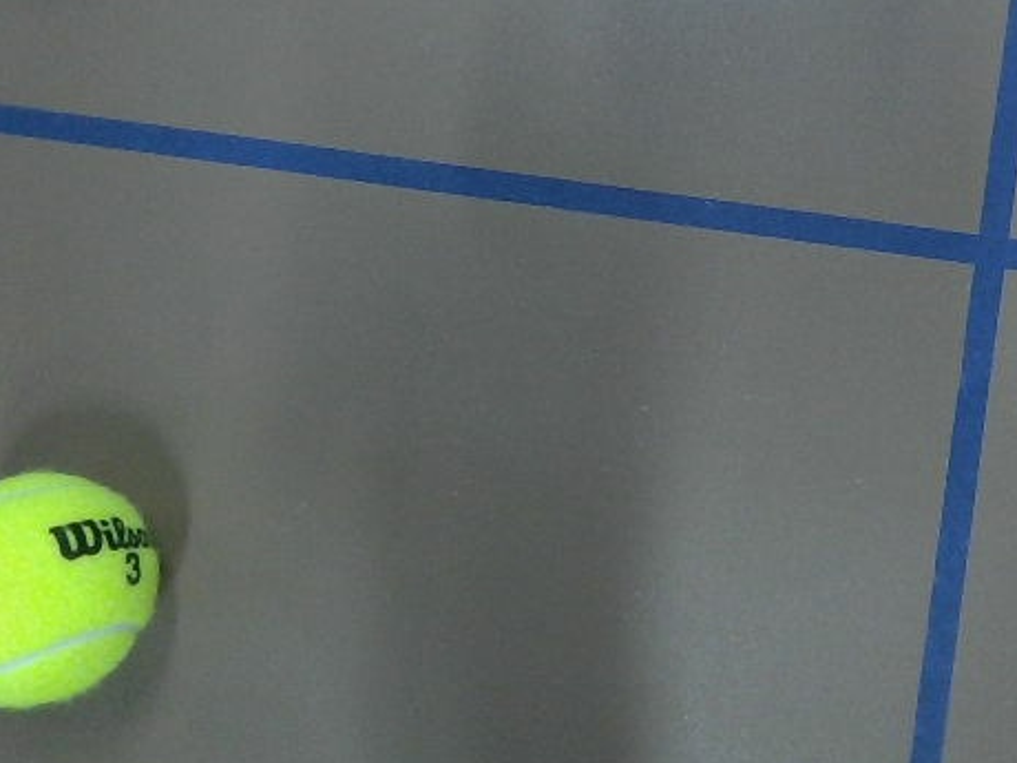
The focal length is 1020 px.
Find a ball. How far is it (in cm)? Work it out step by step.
Position in the image: (43, 562)
Edge pixels: (43, 472), (43, 704)
Span in the image = 704 − 472 = 232 px
True span ≈ 6.7 cm
Depth = focal length × true span / span in the image = 1020 × 6.7 / 232 = 29.5 cm
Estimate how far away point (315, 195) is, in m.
0.354
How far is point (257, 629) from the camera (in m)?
0.349
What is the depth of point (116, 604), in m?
0.305
